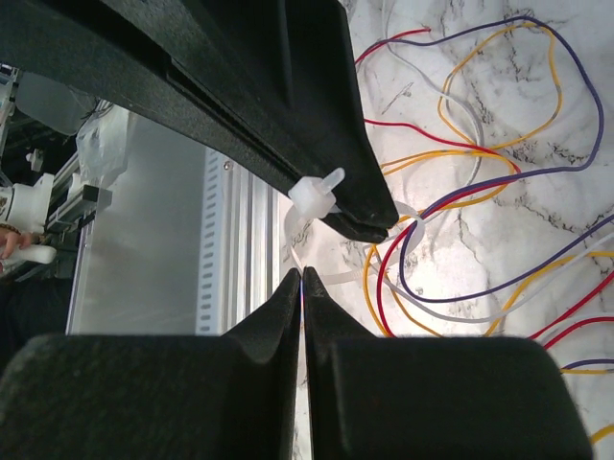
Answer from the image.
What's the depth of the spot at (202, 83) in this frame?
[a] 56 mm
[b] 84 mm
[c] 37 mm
b

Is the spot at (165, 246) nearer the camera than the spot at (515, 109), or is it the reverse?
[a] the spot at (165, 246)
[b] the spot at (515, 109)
b

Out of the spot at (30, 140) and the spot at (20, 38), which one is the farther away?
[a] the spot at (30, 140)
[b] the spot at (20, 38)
a

